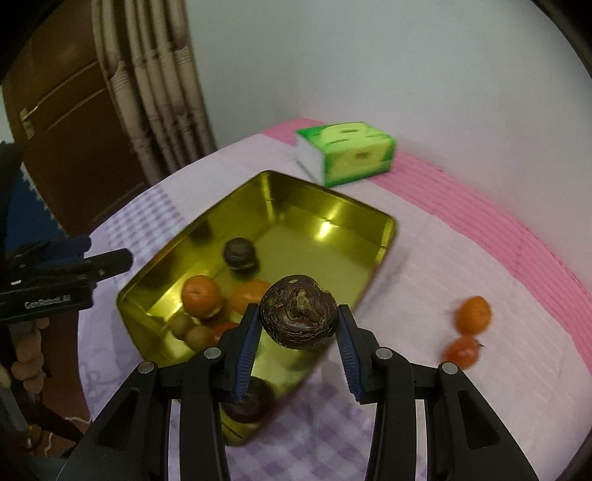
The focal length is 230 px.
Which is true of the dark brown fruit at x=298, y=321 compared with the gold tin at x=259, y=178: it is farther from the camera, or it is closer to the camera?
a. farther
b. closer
b. closer
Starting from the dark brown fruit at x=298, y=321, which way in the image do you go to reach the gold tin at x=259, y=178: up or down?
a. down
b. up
b. up
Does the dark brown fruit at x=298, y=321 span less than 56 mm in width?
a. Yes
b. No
a. Yes
